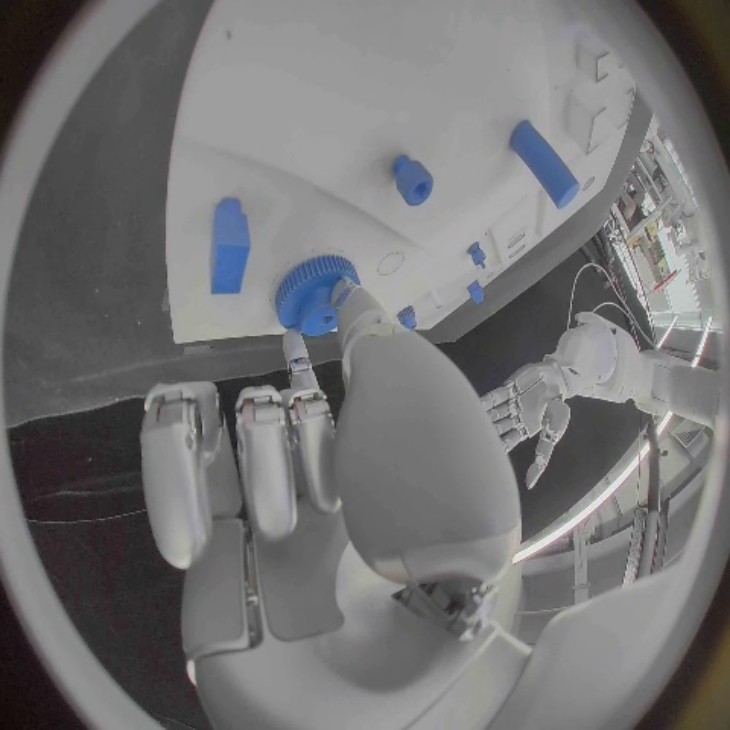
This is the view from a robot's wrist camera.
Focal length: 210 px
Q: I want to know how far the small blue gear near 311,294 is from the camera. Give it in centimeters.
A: ~12.9 centimeters
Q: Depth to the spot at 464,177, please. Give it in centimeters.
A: ~8.3 centimeters
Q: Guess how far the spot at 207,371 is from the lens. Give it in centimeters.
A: ~17.0 centimeters
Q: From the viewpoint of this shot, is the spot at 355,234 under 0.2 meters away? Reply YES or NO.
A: YES
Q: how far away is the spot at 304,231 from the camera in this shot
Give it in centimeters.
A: ~9.9 centimeters
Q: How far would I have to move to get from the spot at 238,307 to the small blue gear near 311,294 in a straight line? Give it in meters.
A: ~0.051 meters
